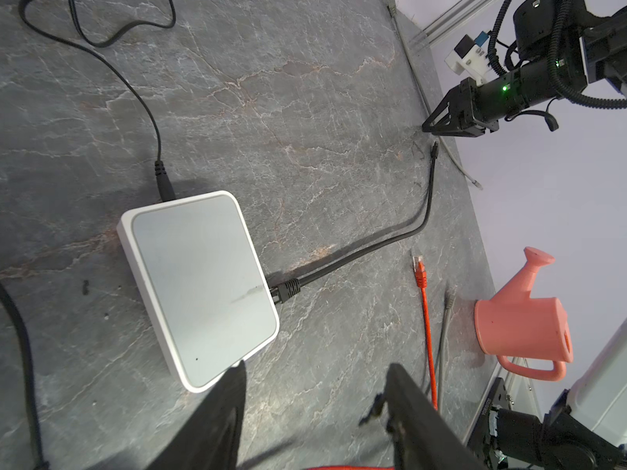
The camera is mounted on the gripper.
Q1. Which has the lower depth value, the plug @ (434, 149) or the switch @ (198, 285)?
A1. The switch

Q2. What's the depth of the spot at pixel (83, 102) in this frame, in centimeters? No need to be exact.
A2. 16 centimeters

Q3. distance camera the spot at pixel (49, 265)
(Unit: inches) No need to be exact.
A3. 5 inches

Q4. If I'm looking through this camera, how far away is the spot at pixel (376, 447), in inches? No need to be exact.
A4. 10 inches

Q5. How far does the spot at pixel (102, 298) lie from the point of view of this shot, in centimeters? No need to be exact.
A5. 15 centimeters

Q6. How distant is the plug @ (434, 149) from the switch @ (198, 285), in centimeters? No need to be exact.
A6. 50 centimeters

